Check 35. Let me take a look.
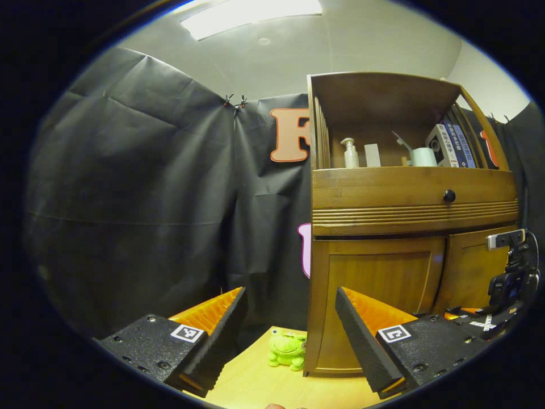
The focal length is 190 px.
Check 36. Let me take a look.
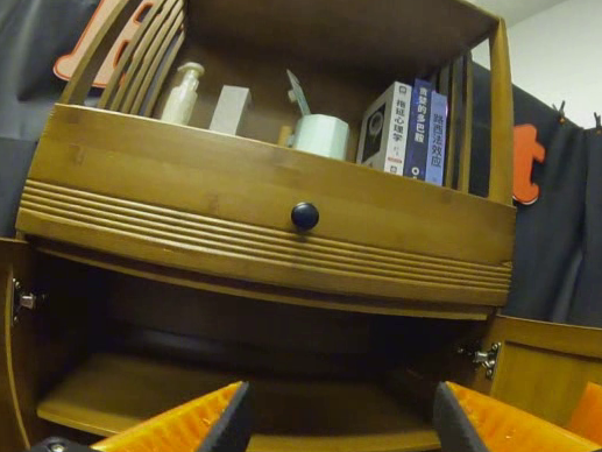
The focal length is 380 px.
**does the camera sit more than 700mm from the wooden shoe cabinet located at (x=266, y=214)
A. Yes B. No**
B

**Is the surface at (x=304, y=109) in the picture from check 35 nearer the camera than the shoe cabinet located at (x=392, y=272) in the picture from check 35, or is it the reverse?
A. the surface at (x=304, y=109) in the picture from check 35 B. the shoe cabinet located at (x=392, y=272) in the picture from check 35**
B

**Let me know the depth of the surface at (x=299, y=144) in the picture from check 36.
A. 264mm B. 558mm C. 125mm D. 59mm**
B

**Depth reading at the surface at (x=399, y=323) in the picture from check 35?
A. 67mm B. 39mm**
A

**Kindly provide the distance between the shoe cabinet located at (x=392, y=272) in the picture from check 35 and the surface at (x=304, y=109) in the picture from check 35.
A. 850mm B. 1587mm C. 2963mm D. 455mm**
A

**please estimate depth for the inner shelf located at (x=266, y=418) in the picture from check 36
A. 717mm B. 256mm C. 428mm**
C

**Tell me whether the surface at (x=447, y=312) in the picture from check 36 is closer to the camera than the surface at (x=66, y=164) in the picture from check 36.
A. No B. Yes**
A

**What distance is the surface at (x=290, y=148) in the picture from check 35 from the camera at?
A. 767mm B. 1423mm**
A

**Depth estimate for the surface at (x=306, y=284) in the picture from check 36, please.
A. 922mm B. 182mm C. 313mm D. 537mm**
C

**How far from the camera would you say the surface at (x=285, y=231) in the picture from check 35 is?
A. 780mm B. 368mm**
A

